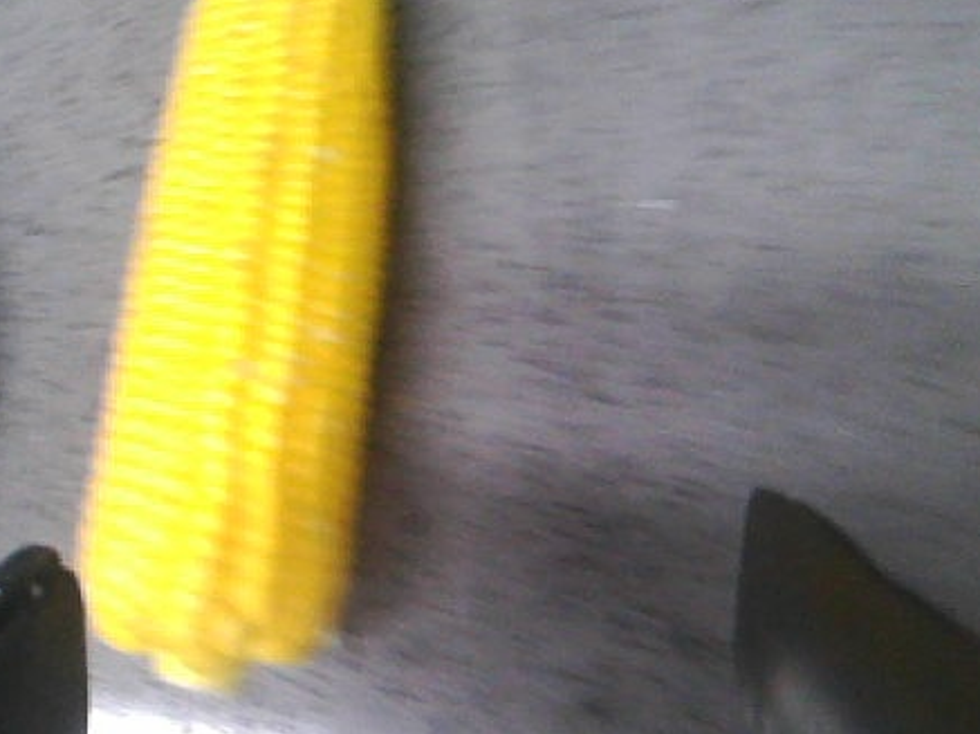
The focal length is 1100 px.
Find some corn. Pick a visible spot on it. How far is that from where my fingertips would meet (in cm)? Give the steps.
Where the fingertips would meet: at (425, 620), depth ≈ 11.7 cm
Corn: at (216, 535), depth ≈ 18.7 cm
Ahead = object depth - fingertip depth = 18.7 - 11.7 = 7.0 cm
Right of the fingertips ≈ -3.4 cm
Down from the fingertips ≈ 0.5 cm
Distance = √(ahead² + right² + down²) = √(7.0² + (-3.4)² + 0.5²) = 7.8 cm
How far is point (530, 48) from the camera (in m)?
0.25
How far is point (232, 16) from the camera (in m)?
0.22
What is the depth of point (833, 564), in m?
0.10
